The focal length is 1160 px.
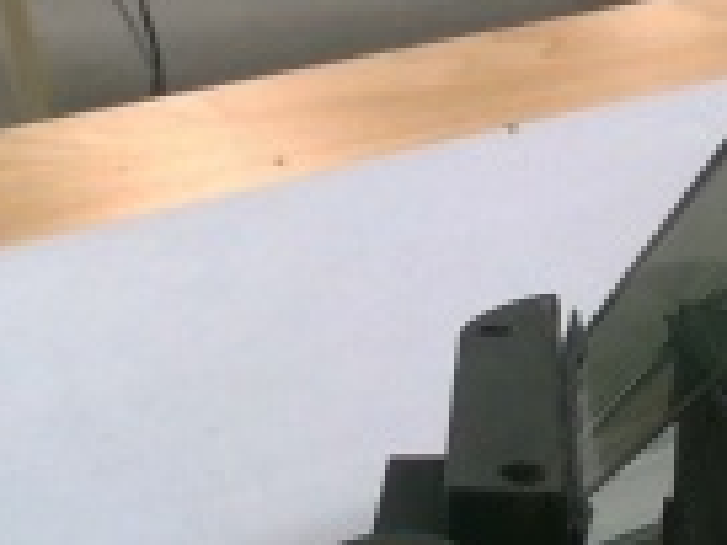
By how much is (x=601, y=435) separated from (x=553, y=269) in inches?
7.39

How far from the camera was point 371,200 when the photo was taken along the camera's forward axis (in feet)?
1.025

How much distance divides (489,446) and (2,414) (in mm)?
185

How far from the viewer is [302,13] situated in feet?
6.789

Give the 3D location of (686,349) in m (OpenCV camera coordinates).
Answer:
(0.026, 0.006, 0.092)

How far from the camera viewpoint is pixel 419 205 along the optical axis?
310mm

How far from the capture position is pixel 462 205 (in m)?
0.309

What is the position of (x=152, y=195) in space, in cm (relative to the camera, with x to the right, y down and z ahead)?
(-6.1, -2.2, 35.9)

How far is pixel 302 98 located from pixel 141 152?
0.193 feet

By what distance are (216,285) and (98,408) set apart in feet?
0.154

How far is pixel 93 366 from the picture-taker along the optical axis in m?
0.262

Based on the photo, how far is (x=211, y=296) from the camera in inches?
11.04

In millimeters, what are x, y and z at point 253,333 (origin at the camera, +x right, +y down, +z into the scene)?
(-24, 14, 268)

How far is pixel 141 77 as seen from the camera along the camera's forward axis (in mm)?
1856

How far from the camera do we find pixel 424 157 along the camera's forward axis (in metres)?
0.328

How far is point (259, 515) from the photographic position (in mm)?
223

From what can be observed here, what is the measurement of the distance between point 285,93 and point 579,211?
140mm
